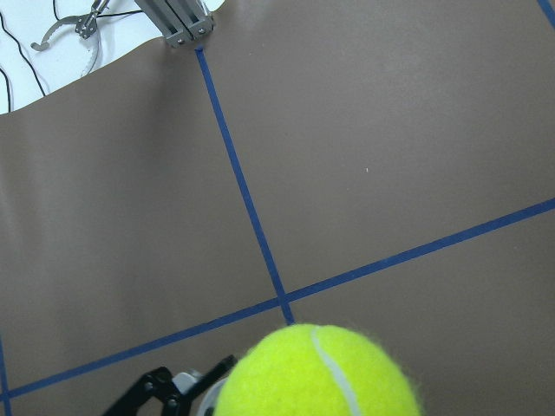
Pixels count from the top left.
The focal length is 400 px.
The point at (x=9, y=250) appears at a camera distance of 0.576 meters.
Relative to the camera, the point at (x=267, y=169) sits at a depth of 0.497 meters.
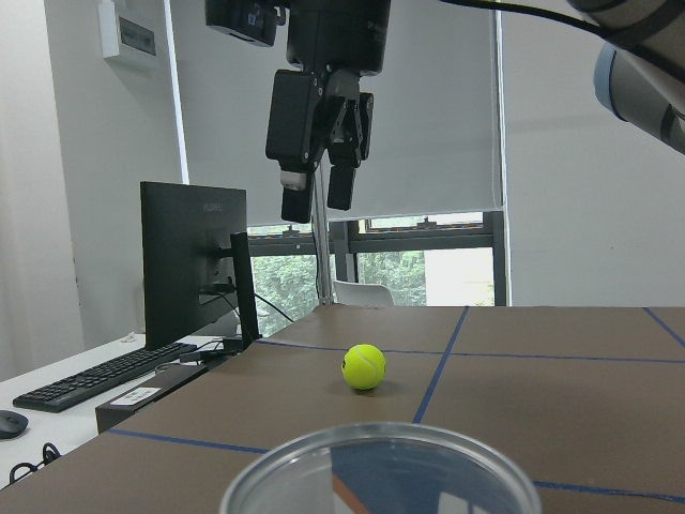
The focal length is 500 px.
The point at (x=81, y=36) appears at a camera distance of 2.138 meters.
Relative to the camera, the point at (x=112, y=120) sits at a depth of 2.280 meters.
